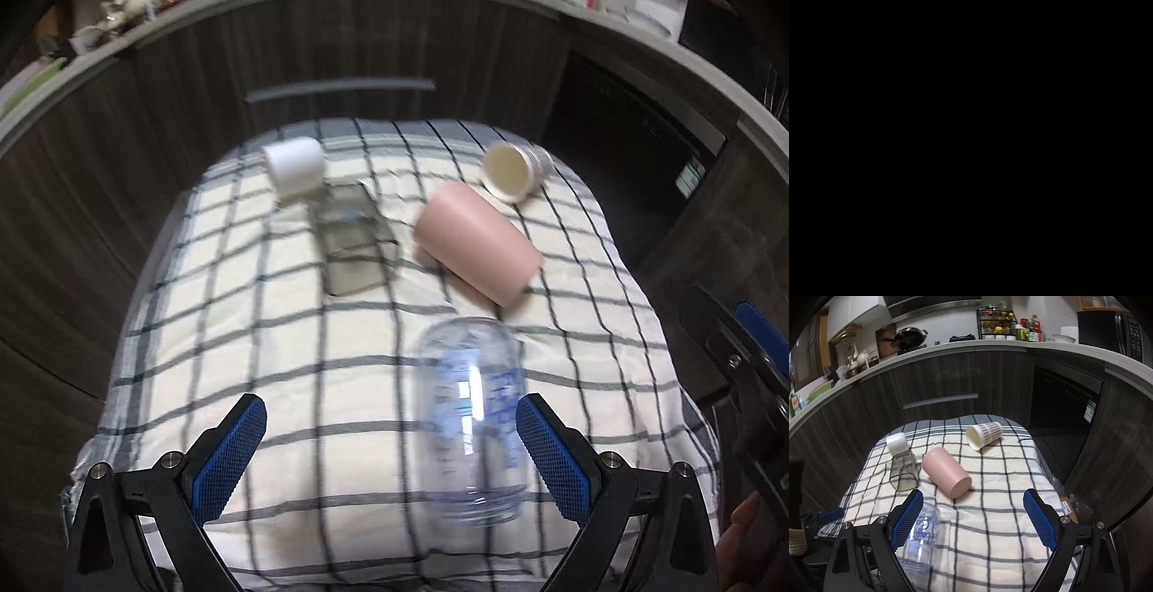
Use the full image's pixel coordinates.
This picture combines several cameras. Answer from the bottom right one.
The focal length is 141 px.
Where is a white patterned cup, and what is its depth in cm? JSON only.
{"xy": [984, 435], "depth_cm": 37.2}
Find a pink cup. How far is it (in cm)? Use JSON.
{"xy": [947, 474], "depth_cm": 27.2}
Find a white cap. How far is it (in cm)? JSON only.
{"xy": [896, 441], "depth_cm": 38.9}
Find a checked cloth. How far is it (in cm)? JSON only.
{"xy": [994, 524], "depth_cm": 24.0}
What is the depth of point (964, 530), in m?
0.23
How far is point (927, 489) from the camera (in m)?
0.31
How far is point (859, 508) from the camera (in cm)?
26.4
